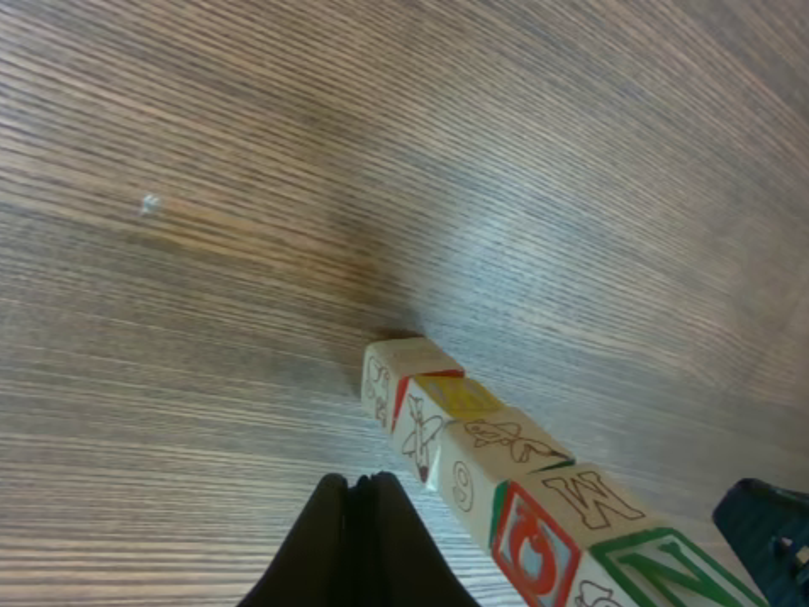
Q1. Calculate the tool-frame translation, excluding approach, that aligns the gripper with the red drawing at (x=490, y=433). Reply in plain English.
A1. The in-plane displacement from the gripper axis to the red drawing at (x=490, y=433) amounts to 4.1 cm to the right and 4.1 cm down.

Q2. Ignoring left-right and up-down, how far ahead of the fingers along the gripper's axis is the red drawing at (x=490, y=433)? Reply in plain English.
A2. The gripper's remaining advance to be level with the red drawing at (x=490, y=433) is 6.8 cm.

